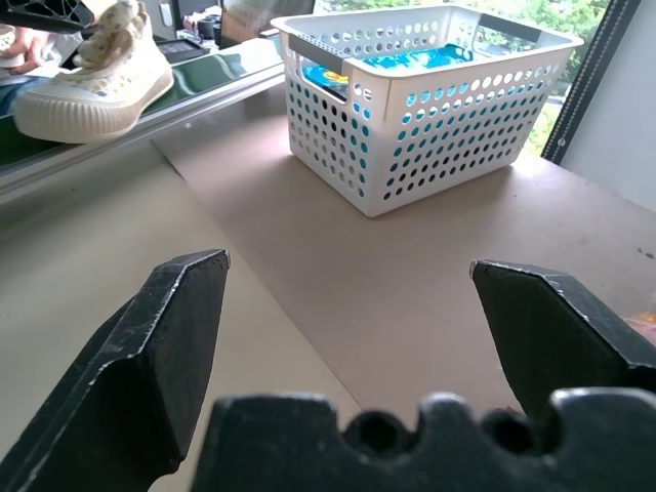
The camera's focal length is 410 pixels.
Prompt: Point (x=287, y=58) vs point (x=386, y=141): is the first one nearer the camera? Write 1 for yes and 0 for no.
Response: 0

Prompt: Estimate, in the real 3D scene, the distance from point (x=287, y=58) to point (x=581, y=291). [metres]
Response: 0.363

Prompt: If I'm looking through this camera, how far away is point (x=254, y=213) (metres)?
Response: 0.374

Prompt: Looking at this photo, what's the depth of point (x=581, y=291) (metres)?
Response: 0.071

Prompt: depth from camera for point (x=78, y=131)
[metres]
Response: 0.302

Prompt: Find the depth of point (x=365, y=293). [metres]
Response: 0.305

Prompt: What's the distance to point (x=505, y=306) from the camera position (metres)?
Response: 0.088

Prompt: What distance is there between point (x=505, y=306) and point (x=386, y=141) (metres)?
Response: 0.251

